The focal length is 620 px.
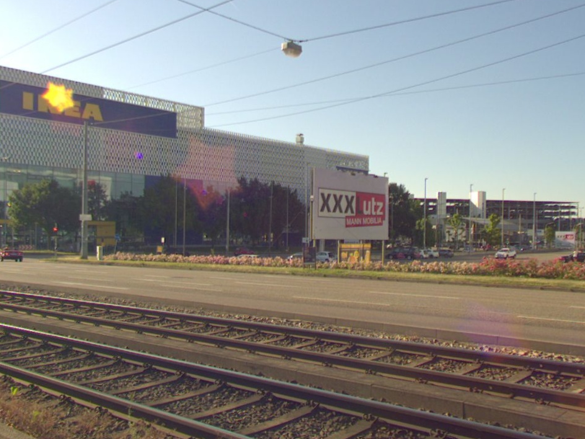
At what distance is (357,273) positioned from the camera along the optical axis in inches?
1138

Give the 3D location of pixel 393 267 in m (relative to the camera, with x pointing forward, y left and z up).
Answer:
(33.07, -5.36, -2.46)

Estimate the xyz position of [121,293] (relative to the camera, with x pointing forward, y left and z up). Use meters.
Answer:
(17.25, 4.82, -2.03)

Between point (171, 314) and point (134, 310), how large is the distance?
1228 millimetres

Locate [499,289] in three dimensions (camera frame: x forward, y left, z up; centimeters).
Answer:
(2250, -742, -242)

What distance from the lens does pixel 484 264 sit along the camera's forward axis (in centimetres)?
3037

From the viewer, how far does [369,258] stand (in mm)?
41347

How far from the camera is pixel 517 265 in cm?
2847

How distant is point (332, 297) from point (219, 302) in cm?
350

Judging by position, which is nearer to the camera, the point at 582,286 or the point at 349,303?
the point at 349,303

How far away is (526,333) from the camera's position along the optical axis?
1023cm

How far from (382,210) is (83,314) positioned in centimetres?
3099

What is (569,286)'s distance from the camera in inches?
879

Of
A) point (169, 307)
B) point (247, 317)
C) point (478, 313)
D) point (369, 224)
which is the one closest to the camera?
point (247, 317)

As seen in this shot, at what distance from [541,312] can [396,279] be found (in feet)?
43.5

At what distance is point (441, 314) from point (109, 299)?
27.3 feet

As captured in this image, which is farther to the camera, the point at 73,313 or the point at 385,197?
the point at 385,197

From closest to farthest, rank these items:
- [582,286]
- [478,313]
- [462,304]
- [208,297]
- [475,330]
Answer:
[475,330], [478,313], [462,304], [208,297], [582,286]

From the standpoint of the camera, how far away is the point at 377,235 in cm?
4193

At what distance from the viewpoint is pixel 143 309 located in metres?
12.8

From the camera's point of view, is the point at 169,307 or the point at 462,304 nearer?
the point at 169,307

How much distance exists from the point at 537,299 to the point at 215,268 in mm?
20487

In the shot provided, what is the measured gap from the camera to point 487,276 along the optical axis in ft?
95.7
